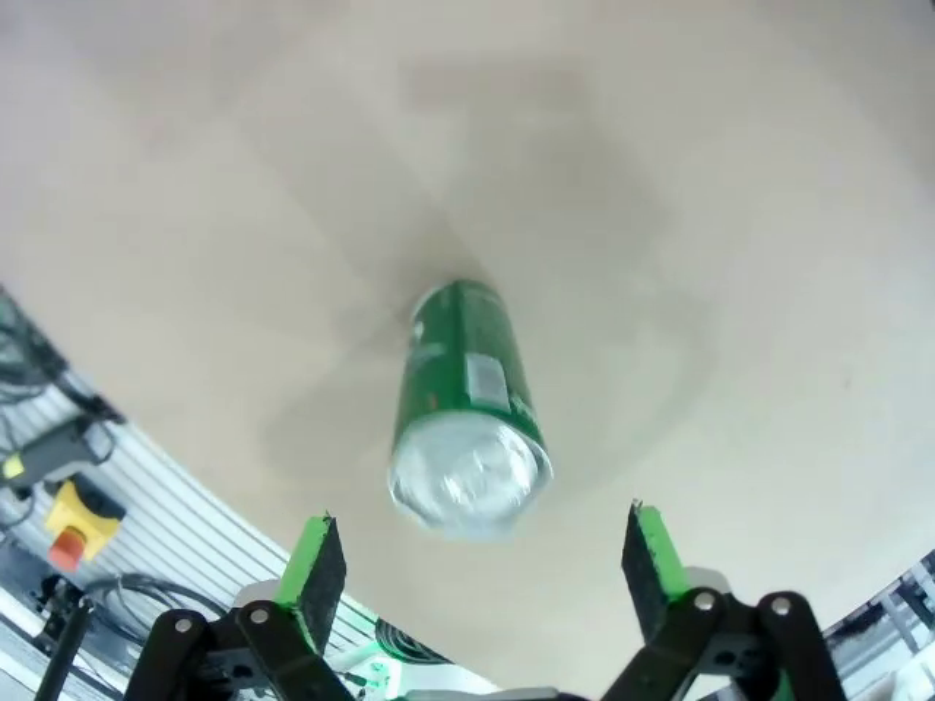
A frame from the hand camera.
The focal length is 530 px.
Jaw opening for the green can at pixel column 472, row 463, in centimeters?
Looks like 4.6 centimeters.
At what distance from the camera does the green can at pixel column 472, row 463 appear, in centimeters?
Roughly 16.1 centimeters from the viewpoint.
